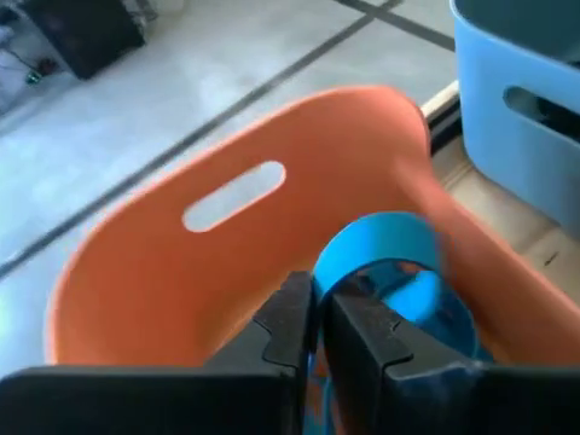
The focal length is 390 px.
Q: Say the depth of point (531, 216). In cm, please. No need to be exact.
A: 25
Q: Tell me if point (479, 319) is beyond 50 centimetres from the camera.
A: nope
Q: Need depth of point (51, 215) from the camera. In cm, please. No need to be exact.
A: 174
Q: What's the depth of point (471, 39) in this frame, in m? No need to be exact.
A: 0.19
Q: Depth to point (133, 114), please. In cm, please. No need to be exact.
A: 203
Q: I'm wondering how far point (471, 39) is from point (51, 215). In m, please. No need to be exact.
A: 1.94
